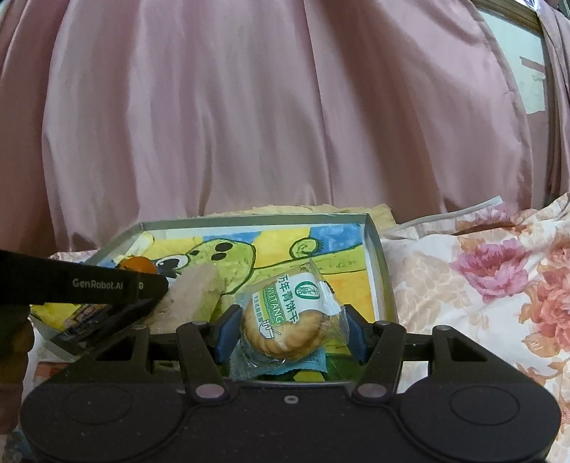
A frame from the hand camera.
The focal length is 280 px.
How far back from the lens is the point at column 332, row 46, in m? 0.381 metres
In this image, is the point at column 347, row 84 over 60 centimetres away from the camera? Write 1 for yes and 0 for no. 0
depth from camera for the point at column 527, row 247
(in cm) 22.1 centimetres
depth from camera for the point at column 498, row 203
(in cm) 24.0 centimetres
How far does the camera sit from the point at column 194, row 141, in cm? 45.2 centimetres
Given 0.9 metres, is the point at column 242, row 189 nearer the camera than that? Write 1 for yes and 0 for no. 1
